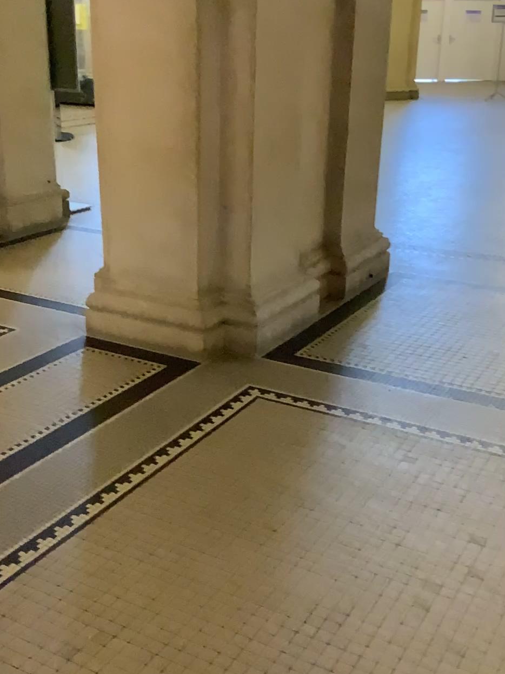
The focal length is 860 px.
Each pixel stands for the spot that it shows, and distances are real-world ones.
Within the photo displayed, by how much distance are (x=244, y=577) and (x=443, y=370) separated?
1.84 metres

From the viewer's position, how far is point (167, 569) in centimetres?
249

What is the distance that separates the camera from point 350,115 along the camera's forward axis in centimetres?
458

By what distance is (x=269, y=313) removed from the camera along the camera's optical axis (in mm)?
4305

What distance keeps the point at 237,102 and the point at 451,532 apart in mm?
2169

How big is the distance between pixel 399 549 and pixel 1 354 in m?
2.23

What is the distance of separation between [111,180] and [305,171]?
979 millimetres

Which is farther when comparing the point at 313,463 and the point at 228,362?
the point at 228,362

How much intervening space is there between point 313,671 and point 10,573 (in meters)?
0.93

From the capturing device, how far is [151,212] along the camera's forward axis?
407 centimetres

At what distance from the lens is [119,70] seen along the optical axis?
393 centimetres

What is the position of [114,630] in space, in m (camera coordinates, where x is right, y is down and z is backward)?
(-0.36, 0.77, -2.23)

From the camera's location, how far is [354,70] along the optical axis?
15.1ft

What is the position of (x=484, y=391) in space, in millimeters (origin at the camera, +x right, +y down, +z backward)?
(1003, 234, -3775)

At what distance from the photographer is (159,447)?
126 inches

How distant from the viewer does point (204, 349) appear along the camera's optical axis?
4.08 m

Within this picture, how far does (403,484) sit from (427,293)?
2.20 m

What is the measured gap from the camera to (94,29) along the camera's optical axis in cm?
392

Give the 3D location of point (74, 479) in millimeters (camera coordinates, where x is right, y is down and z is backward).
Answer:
(-619, 498, -2962)
